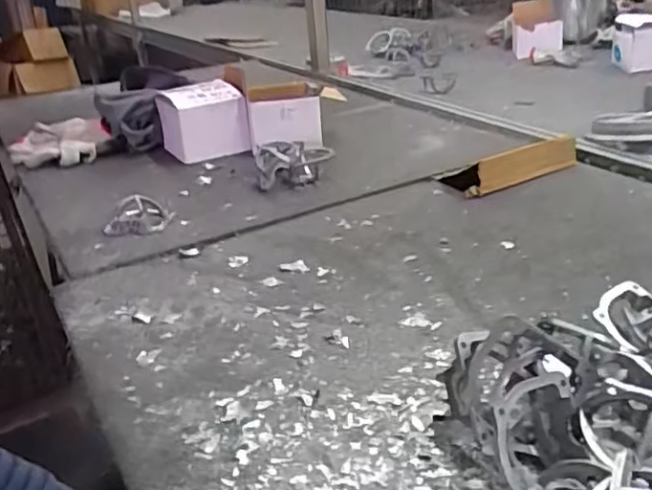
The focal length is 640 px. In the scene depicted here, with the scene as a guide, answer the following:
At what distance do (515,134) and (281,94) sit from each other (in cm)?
46.0

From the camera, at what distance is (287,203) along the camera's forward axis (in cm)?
100.0

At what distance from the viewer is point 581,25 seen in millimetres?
2074

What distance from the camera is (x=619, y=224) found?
84.0cm

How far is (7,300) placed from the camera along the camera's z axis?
5.461 feet

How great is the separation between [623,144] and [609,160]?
0.045 metres

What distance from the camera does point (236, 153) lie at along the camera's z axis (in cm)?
123.8

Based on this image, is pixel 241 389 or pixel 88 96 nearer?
pixel 241 389

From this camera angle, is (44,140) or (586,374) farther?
(44,140)

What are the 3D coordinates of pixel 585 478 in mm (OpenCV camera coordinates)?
(161, 144, 396)

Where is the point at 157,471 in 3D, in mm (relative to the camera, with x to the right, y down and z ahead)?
(-129, 173, 489)

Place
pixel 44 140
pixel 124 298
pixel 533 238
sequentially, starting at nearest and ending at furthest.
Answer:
1. pixel 124 298
2. pixel 533 238
3. pixel 44 140

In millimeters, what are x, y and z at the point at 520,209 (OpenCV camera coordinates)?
(286, -53, 938)

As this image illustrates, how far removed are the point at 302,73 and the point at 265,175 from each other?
0.965 meters

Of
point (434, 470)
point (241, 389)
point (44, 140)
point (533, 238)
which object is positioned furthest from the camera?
point (44, 140)

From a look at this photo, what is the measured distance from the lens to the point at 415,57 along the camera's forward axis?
2146 mm

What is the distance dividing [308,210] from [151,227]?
23.0cm

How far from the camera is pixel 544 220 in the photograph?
0.868 m

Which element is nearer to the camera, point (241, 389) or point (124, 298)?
point (241, 389)

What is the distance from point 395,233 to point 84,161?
66.5 cm

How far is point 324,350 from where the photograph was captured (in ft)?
2.057

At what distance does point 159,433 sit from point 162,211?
46.8 centimetres

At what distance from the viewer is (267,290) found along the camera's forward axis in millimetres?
745
